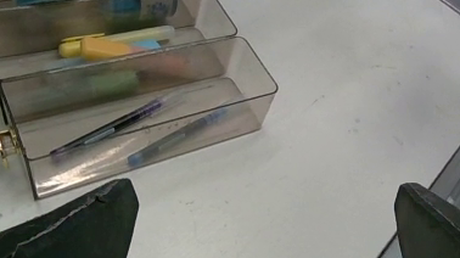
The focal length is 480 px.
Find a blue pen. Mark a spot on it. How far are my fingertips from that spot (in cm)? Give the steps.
Where the fingertips would meet: pixel (263, 192), depth ~ 14.9 cm
Blue pen: pixel (141, 157), depth ~ 41.8 cm
Ahead = object depth - fingertip depth = 41.8 - 14.9 = 26.9 cm
Right of the fingertips ~ -11.6 cm
Down from the fingertips ~ 0.0 cm
Distance = sqrt(ahead**2 + right**2 + down**2) = sqrt(26.9**2 + (-11.6)**2 + 0.0**2) = 29.3 cm
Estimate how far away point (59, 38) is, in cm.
46.7
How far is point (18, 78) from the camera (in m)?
0.380
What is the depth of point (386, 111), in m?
0.566
